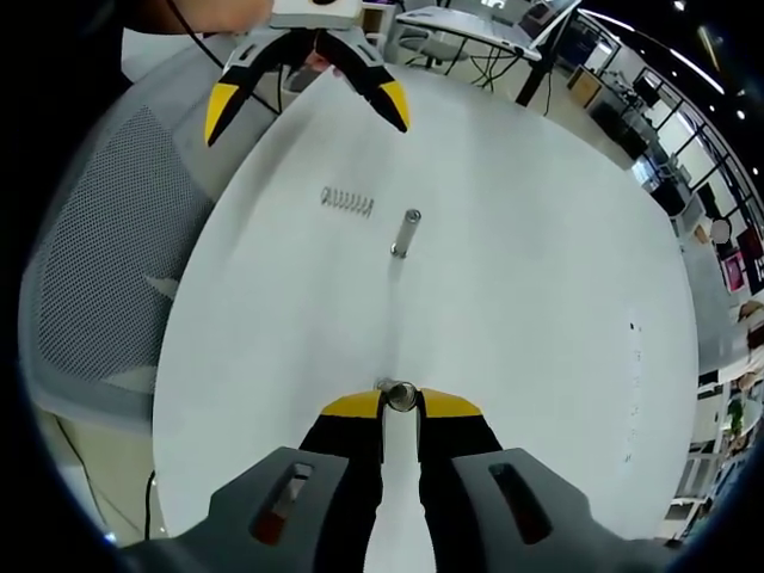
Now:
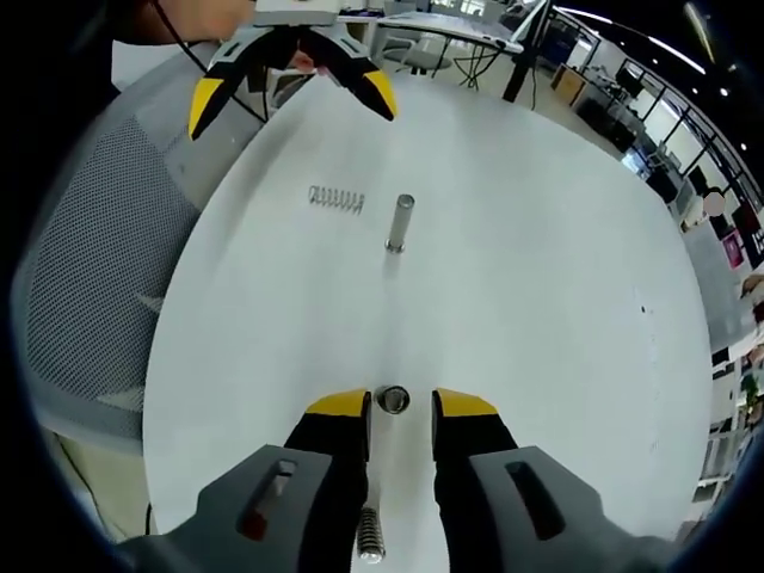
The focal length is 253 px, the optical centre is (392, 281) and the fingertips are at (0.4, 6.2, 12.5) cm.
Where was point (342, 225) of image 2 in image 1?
[351, 227]
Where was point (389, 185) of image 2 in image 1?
[398, 192]
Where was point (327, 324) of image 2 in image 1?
[334, 323]
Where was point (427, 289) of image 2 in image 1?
[427, 294]
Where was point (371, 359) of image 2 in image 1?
[372, 359]
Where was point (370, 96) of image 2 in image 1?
[385, 107]
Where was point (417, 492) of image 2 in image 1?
[399, 491]
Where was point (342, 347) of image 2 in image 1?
[346, 346]
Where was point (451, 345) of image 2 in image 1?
[445, 349]
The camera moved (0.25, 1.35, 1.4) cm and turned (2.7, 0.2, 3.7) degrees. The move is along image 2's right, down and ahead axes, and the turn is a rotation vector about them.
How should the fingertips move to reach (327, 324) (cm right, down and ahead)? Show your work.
Same point in image 1: (334, 323)
Lens distortion: small
Without the rotation = (334, 323) rotated by (-2.7, -0.2, -3.7) degrees = (336, 339)
Parallax in y = 339 − 324 = 15 px
Pixels from centre = 339 − 281 = 58 px
Depth = (focal length × move down − pixels from centre × move ahead) ÷ parallax = (253 × 1.35 − 58 × 1.4) ÷ 15 = (341.55 − 81.2) ÷ 15 = 260.35 ÷ 15 = 17.4 cm
Right of the camera = (x − centre x) × depth ÷ focal length = (327 − 392) × 17.4 ÷ 253 = -4.5 cm
Down from the camera = (y − centre y) × depth ÷ focal length = (324 − 281) × 17.4 ÷ 253 = 3.0 cm
From the fingertips = (right, down, depth) − fingertips = (-4.5, 3.0, 17.4) − (0.4, 6.2, 12.5) = (-4.9, -3.2, 4.9) cm
Between the fingers? no
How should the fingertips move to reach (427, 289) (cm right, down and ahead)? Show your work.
Same point in image 1: (427, 294)
Lens distortion: small
Without the rotation = (427, 294) rotated by (-2.7, -0.2, -3.7) degrees = (427, 304)
Parallax in y = 304 − 289 = 15 px
Pixels from centre = 304 − 281 = 23 px
Depth = (focal length × move down − pixels from centre × move ahead) ÷ parallax = (253 × 1.35 − 23 × 1.4) ÷ 15 = (341.55 − 32.2) ÷ 15 = 309.35 ÷ 15 = 20.6 cm
Right of the camera = (x − centre x) × depth ÷ focal length = (427 − 392) × 20.6 ÷ 253 = 2.8 cm
Down from the camera = (y − centre y) × depth ÷ focal length = (289 − 281) × 20.6 ÷ 253 = 0.7 cm
From the fingertips = (right, down, depth) − fingertips = (2.8, 0.7, 20.6) − (0.4, 6.2, 12.5) = (2.4, -5.5, 8.1) cm
Between the fingers? no
